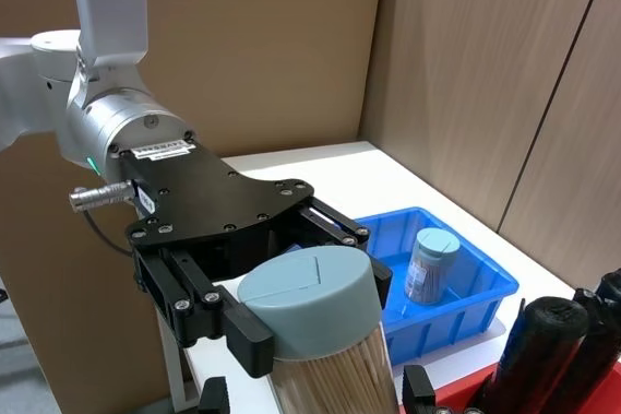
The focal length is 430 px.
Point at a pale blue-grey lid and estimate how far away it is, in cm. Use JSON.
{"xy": [313, 295], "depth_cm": 13.4}
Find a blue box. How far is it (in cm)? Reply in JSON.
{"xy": [418, 330], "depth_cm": 42.3}
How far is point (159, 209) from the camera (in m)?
0.181
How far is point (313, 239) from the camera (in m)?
0.192
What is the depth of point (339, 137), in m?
0.909
